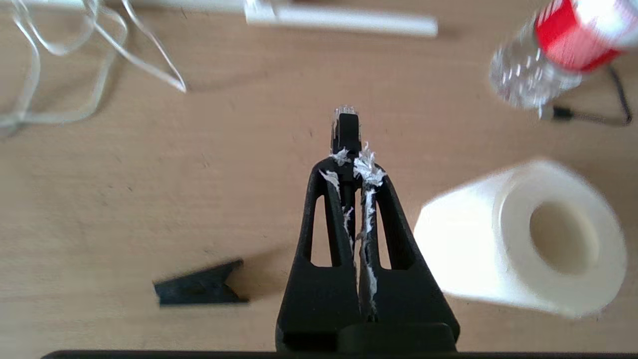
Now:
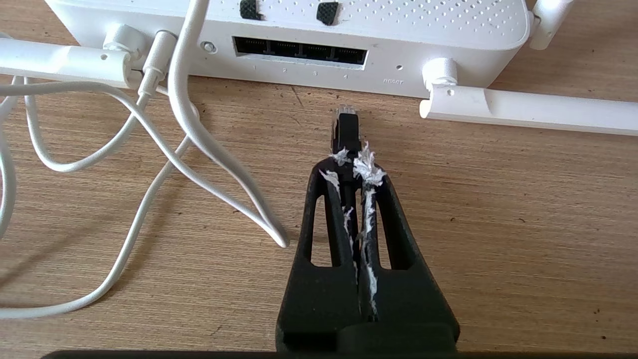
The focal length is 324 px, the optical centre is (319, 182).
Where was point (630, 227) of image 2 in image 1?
[358, 87]
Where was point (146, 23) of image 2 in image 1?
out of view
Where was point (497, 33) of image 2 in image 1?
out of view
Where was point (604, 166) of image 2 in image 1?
[354, 58]
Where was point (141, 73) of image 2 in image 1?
[95, 0]
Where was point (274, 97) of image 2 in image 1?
[176, 17]
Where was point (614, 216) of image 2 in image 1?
[352, 81]
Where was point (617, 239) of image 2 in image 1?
[350, 92]
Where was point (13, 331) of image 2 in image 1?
[51, 128]
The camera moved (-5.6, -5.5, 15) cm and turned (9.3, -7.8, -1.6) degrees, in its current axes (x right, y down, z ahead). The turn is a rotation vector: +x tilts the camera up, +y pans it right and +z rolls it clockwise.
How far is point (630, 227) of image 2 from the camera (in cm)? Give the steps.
Same point in image 1: (358, 87)
Lens distortion: small
Corrected for the turn = (358, 87) rotated by (-9.3, 7.8, 1.6) degrees = (404, 142)
Parallax in x = 404 - 630 = -226 px
Pixels from centre = 404 - 319 = 85 px
Depth = (focal length * move right - pixels from centre * move ahead) / parallax = (324 * (-5.6) - 85 * 15) / (-226) = (-1814.4 - 1275) / (-226) = -3089.4 / (-226) = 13.7 cm
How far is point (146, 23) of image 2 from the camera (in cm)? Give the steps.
Same point in image 1: out of view, so can't triangulate
Depth by eye ≈ 12.8 cm
